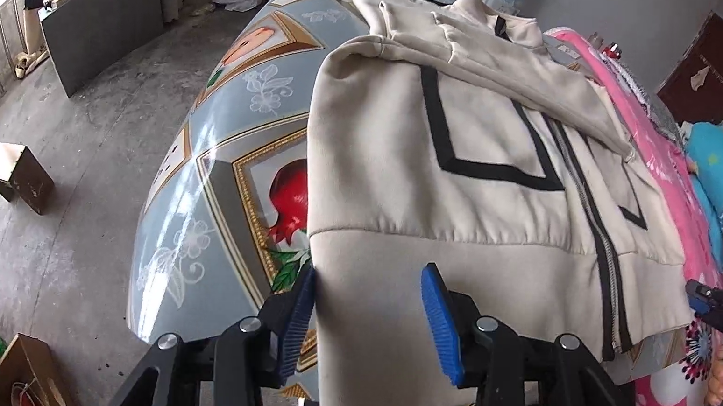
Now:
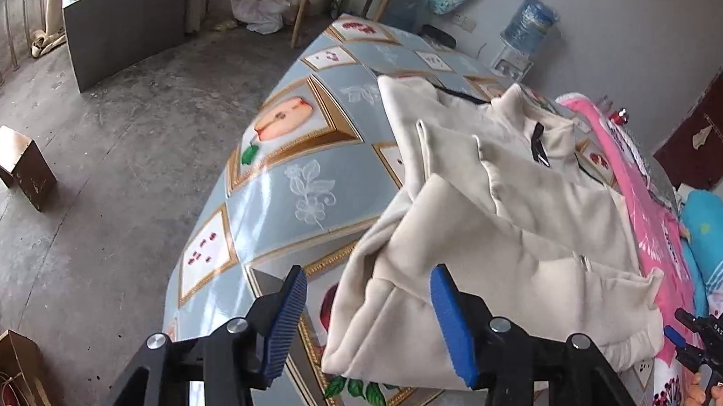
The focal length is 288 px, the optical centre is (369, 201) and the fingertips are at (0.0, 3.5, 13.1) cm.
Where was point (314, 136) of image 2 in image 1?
[273, 49]
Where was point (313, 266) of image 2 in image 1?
[265, 148]
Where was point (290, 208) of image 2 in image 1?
[245, 103]
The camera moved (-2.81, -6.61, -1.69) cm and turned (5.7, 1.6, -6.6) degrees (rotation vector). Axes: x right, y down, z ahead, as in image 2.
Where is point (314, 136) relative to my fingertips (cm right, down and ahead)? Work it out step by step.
Same point in image 1: (273, 49)
Lens distortion: too large to triangulate
Depth by eye ~ 25.2 cm
Right of the camera ~ -5.0 cm
Down from the camera ~ -5.8 cm
From the fingertips = (right, down, depth) - fingertips = (-5.0, -5.8, 25.2) - (0.0, 3.5, 13.1) = (-5.0, -9.3, 12.1) cm
Between the fingers? no
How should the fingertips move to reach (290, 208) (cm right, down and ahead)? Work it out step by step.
Same point in image 1: (245, 103)
Lens distortion: too large to triangulate
Depth by eye ~ 20.2 cm
Right of the camera ~ -5.7 cm
Down from the camera ~ 0.5 cm
From the fingertips = (right, down, depth) - fingertips = (-5.7, 0.5, 20.2) - (0.0, 3.5, 13.1) = (-5.7, -3.0, 7.1) cm
Between the fingers? no
